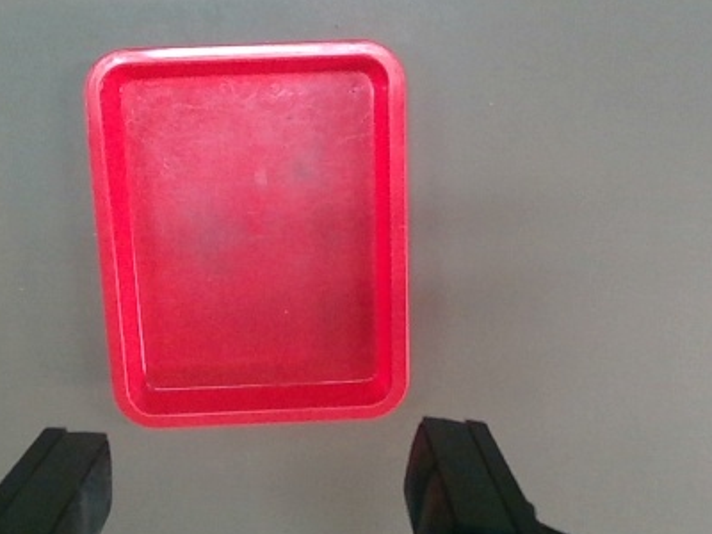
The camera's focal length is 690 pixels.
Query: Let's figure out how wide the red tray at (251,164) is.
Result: 26.4 centimeters
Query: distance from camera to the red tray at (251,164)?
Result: 60.7 centimeters
